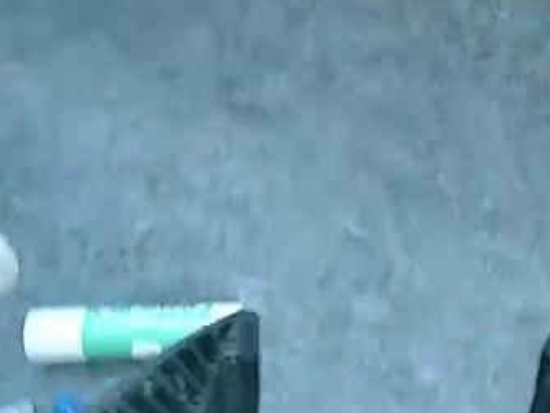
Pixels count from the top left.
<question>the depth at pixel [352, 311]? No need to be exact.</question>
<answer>29 cm</answer>
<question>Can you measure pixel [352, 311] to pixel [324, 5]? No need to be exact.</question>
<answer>12 cm</answer>
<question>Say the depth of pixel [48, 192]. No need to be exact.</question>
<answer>30 cm</answer>
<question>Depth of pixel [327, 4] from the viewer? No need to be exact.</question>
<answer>30 cm</answer>
